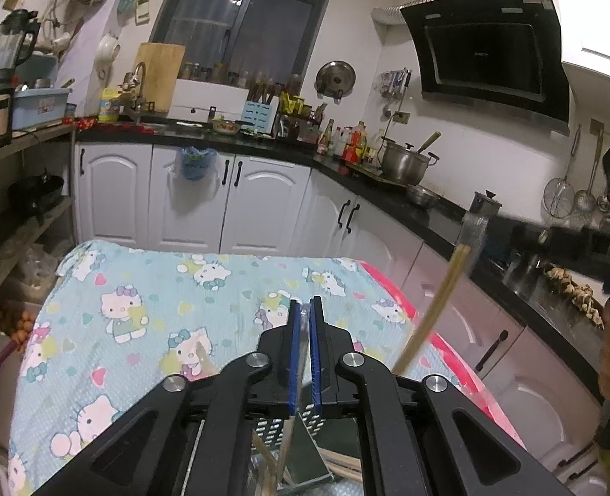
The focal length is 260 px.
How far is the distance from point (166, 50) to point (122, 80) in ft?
1.13

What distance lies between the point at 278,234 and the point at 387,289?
0.94 meters

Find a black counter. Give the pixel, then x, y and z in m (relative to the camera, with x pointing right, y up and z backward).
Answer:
(393, 188), at (0.362, 0.245, -1.028)

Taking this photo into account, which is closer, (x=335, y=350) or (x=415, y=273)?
(x=335, y=350)

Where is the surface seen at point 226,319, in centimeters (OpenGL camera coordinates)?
(-13.4, -12.2, -42.7)

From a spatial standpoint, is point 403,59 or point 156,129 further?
point 403,59

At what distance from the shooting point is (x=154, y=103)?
1282 mm

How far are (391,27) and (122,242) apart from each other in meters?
2.43

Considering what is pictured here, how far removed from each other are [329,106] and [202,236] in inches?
50.06

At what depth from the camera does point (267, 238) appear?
4.904 feet

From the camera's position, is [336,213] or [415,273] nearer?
[415,273]

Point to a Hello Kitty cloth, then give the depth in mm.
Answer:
(165,299), 419 mm

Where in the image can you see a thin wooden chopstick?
[289, 435]

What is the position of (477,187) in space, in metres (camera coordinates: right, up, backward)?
(0.830, 0.290, -1.056)

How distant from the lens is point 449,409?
2.00 inches

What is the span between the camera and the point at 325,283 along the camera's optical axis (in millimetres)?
612

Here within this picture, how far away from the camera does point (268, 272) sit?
59.4 centimetres

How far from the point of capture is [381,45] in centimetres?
159.4

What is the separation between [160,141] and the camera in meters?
1.01

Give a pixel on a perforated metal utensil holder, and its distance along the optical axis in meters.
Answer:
[302,458], 0.192 meters

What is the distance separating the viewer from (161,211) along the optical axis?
1.18 meters
